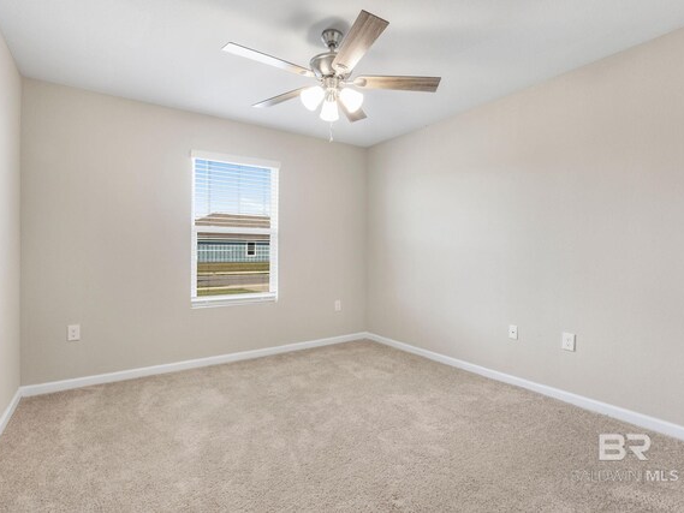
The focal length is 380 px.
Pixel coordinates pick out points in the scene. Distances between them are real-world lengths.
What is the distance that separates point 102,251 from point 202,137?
1.30 meters

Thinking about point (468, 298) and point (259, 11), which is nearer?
point (259, 11)

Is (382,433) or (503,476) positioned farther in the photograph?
(382,433)

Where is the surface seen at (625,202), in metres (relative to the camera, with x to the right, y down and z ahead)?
(1.77, -0.34, 2.38)

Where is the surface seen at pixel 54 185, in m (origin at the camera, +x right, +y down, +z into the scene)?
(-2.14, -0.53, 2.75)

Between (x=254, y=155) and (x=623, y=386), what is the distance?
345 centimetres

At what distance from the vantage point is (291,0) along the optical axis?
1.86 meters

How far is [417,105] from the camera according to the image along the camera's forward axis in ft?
10.5

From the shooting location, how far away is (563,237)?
8.81 feet

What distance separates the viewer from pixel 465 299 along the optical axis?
3.38 m

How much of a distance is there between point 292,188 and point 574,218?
2543 millimetres

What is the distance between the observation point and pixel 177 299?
329cm

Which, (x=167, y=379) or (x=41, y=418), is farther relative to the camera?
(x=167, y=379)

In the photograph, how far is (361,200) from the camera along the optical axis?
176 inches

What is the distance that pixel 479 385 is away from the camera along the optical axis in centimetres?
299

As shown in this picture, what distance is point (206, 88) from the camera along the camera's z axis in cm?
284

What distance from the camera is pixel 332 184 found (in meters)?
4.24

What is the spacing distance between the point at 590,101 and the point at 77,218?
376cm

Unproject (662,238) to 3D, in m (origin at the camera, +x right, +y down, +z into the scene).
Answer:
(1.86, -0.11, 2.22)

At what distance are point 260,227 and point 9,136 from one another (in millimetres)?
1994

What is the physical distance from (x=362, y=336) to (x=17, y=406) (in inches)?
124

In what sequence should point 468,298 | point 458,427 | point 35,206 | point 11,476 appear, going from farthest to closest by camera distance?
point 468,298 > point 35,206 > point 458,427 > point 11,476

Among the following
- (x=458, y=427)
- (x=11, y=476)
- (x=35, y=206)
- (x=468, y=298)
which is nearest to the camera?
(x=11, y=476)
